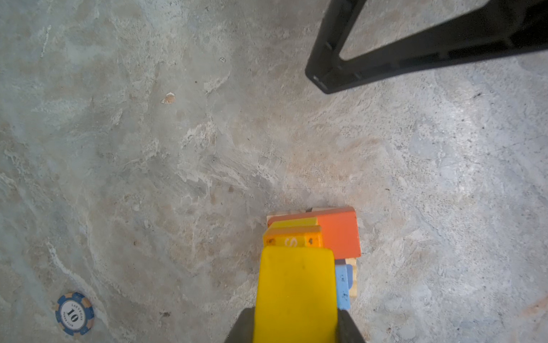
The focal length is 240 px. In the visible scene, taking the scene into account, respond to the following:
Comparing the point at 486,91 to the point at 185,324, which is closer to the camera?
the point at 486,91

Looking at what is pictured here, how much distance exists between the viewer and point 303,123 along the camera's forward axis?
18.8cm

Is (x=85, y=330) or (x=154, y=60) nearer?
(x=154, y=60)

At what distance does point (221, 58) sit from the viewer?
201 mm

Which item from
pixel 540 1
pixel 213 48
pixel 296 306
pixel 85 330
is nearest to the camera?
pixel 540 1

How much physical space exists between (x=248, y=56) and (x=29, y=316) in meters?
0.322

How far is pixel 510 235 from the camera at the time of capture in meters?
0.158

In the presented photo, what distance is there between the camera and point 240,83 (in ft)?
0.649

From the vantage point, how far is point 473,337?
0.166 m

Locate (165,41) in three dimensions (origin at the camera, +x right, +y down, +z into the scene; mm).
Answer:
(-88, -99, 210)

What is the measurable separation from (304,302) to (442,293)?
149mm

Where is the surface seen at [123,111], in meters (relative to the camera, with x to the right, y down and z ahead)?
(-0.129, -0.048, 0.222)

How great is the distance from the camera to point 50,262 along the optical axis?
0.810 feet

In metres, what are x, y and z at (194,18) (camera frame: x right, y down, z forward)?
(-0.063, -0.114, 0.204)

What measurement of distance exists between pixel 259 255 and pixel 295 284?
114 mm

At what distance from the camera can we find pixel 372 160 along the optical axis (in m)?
0.178

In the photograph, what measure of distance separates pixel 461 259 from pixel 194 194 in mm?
215

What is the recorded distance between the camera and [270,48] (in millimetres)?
192

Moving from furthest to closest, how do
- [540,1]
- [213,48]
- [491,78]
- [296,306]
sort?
[213,48], [491,78], [296,306], [540,1]

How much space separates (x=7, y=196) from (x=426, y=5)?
398 millimetres

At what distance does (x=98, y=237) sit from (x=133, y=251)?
37 mm

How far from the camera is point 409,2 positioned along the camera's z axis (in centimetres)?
16.8

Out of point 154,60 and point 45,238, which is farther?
point 45,238
